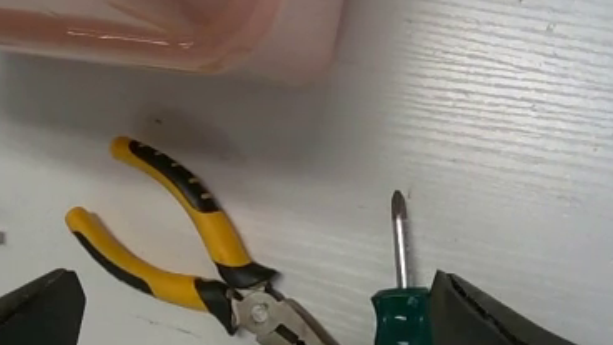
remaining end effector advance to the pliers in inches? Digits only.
3
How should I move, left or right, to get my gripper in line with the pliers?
left
